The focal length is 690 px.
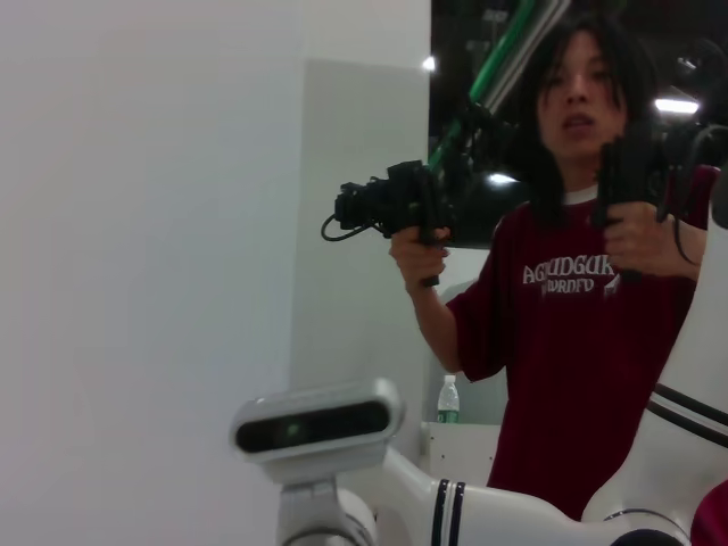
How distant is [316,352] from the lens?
1.860m

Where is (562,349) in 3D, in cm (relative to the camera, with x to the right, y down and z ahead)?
(30.3, 10.9, 102.6)

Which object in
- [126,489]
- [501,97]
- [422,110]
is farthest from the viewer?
[501,97]

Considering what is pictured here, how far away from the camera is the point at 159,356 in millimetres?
804

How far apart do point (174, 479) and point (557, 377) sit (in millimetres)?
561

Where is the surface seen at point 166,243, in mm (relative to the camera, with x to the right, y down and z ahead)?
(-226, -38, 826)

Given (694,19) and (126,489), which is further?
(694,19)

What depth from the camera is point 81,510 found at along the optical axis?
29.75 inches

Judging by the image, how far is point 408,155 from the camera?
194.6cm

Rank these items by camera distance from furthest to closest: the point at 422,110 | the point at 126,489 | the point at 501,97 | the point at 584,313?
the point at 501,97, the point at 422,110, the point at 584,313, the point at 126,489

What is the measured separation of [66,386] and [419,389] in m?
1.246

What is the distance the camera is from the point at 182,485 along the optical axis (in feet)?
2.576

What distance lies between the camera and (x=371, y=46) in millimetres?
1979

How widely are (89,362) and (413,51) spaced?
149.1 cm

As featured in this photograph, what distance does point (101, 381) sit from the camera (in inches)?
30.91

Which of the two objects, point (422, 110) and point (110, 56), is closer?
point (110, 56)

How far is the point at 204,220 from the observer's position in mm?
840

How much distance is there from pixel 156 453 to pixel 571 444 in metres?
0.567

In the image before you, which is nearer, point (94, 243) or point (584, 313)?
point (94, 243)

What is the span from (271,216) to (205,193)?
84 millimetres

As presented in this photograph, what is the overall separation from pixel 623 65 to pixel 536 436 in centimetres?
56.6

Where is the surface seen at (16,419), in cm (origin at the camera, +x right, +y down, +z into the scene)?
(-36.8, 15.5, 75.8)

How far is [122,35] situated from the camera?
33.52 inches
